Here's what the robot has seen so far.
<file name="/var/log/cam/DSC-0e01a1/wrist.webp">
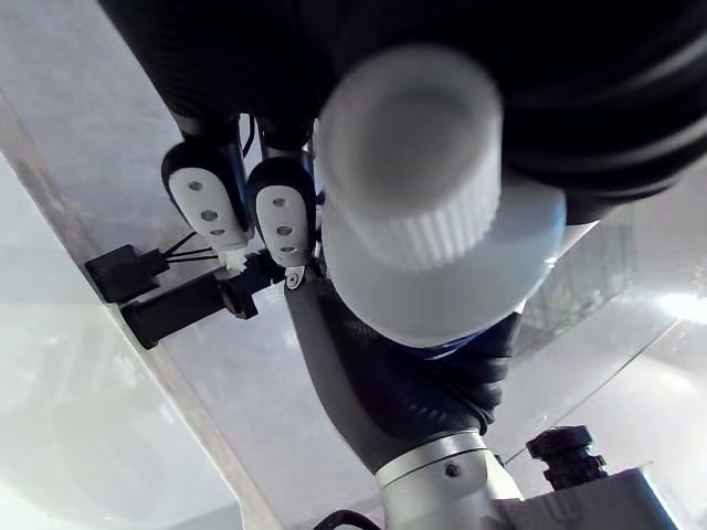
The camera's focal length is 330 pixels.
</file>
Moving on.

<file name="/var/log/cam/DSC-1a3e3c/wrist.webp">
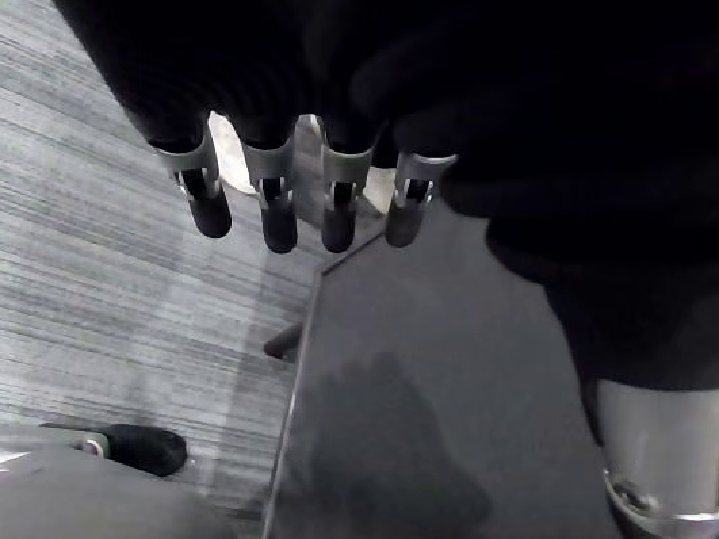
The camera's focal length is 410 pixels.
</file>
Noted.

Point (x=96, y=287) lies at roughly 550 mm from the camera.
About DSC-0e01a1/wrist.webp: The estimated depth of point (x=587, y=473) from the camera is 83 mm.
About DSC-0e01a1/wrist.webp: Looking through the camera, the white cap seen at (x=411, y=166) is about 51 mm away.
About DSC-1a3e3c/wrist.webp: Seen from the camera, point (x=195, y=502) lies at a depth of 171 mm.
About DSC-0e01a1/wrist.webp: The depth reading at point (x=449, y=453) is 102 mm.
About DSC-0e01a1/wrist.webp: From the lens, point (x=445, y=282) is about 66 mm away.
